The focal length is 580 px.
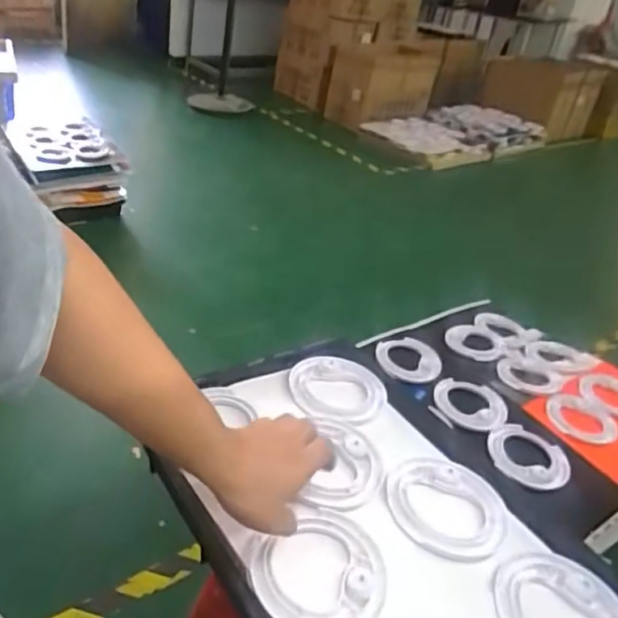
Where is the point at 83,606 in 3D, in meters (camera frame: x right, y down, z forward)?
(-0.403, 0.526, 1.041)

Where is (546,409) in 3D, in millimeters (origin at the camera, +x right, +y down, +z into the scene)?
(499, 210, 1327)

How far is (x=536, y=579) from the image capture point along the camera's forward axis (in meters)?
0.659

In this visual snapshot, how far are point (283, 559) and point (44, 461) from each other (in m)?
0.974

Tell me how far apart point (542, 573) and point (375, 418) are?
253 mm

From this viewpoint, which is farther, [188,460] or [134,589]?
[134,589]

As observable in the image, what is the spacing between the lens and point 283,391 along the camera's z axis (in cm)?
83.5

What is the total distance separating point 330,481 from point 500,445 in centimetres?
53.8

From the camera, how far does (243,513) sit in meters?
0.494

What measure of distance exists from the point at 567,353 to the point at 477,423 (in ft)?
1.642

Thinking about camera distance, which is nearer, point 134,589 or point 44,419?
point 134,589

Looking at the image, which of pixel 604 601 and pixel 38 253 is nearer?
pixel 38 253

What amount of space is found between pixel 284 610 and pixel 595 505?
691 millimetres

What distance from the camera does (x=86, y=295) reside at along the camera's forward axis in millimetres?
392

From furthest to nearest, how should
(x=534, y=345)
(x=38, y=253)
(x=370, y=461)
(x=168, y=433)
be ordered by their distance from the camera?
1. (x=534, y=345)
2. (x=370, y=461)
3. (x=168, y=433)
4. (x=38, y=253)

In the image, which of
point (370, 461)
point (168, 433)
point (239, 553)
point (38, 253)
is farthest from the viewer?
point (370, 461)

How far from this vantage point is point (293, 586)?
23.07 inches

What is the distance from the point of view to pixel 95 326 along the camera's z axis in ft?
1.302

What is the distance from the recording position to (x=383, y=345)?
4.302 ft

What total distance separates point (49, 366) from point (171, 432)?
104 millimetres

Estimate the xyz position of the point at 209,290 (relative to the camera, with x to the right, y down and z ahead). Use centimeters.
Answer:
(-37.9, -7.1, 215.8)

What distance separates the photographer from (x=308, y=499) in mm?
666

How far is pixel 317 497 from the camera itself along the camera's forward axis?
0.672 m
